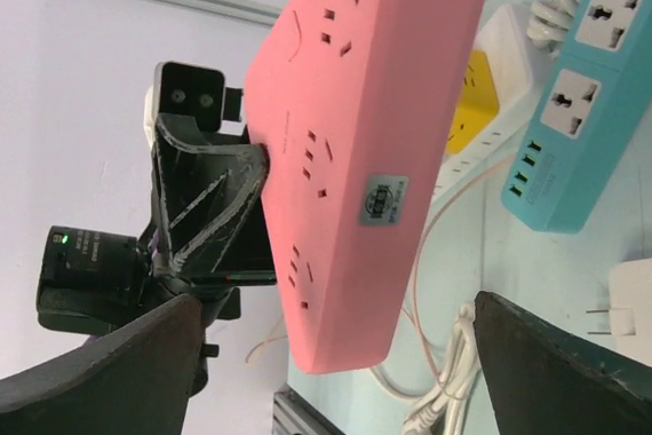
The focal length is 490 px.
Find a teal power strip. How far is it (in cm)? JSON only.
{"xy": [639, 6], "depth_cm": 24.9}
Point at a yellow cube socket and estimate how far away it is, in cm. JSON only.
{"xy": [478, 107], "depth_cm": 34.3}
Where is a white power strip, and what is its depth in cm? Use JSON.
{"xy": [522, 66], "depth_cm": 33.2}
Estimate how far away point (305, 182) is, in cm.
16.6
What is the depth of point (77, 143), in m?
0.838
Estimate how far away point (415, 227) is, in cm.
15.0
